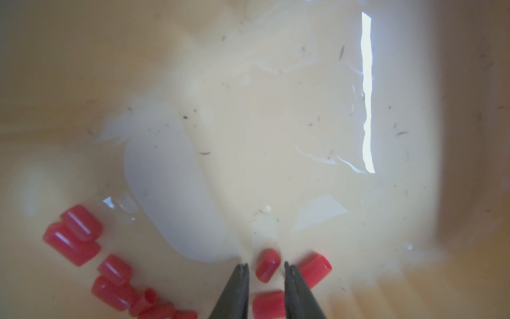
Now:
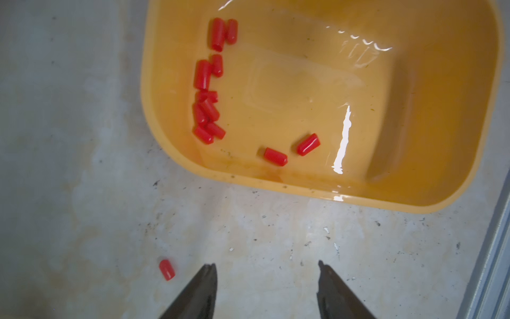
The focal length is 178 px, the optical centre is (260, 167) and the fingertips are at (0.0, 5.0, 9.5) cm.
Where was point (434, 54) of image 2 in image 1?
out of view
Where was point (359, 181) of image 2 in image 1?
[428, 255]
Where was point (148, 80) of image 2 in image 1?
out of view
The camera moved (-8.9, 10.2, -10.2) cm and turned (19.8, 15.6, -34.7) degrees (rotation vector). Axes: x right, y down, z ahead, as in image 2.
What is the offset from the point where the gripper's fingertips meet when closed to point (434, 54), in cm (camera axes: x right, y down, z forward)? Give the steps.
In image 1: out of view, so can't triangulate
Depth: about 17.0 cm
Right of the camera: about 16.7 cm
Down from the camera: about -10.2 cm
Offset = (right, down, depth) - fingertips = (16.7, -10.2, 17.0) - (0.0, 5.0, 9.5) = (16.7, -15.2, 7.5) cm
Between the fingers? no
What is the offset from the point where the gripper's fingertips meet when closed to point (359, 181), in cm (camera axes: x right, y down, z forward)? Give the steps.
In image 1: (428, 255)
Lens distortion: small
With the camera's turn undone = (428, 255) rotated by (-19.8, -15.6, 34.7) degrees = (291, 413)
Disparity in y = 413 - 181 = 232 px
Pixels from centre = 413 - 167 = 246 px
Depth = (focal length * move down - pixels from centre * move ahead) / disparity = (178 * 10.2 - 246 * (-10.2)) / 232 = (1815.6 - (-2509.2)) / 232 = 4324.8 / 232 = 18.6 cm
Right of the camera: about 10.3 cm
Down from the camera: about 1.3 cm
Offset = (right, down, depth) - fingertips = (10.3, 1.3, 18.6) - (0.0, 5.0, 9.5) = (10.3, -3.7, 9.1) cm
Between the fingers? no
